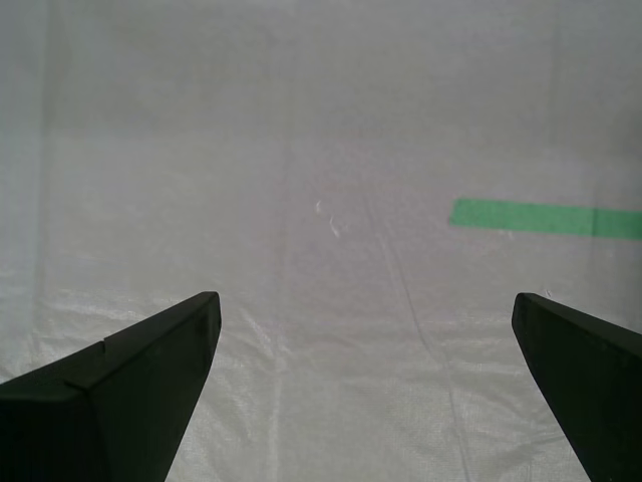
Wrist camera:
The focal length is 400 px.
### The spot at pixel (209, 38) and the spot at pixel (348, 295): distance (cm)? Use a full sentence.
A straight line from the spot at pixel (209, 38) to the spot at pixel (348, 295) would be 20.4 cm long.

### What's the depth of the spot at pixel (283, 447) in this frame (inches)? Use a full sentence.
The z-distance from the camera to the spot at pixel (283, 447) is 10.5 in.

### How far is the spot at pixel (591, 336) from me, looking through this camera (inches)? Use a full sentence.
The range from the camera to the spot at pixel (591, 336) is 3.0 in.

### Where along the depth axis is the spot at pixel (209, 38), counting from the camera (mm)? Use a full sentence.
In camera coordinates, the spot at pixel (209, 38) has a depth of 274 mm.

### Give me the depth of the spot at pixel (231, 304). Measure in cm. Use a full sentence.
From where the picture was taken, the spot at pixel (231, 304) is about 27.1 cm away.

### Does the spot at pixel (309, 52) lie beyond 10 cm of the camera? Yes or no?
yes

